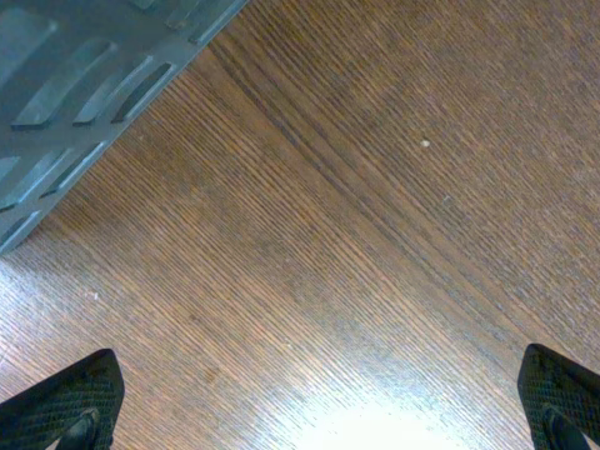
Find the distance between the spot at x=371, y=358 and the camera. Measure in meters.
Approx. 0.203 m.
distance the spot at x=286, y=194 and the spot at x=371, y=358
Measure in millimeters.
Approx. 93 mm.
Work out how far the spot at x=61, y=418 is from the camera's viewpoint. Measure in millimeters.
Approx. 77 mm.
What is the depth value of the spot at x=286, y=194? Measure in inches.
Approx. 7.5 in.
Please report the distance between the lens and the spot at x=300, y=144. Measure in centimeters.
Approx. 18.6 cm.
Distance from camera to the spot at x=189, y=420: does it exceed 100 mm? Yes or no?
Yes.
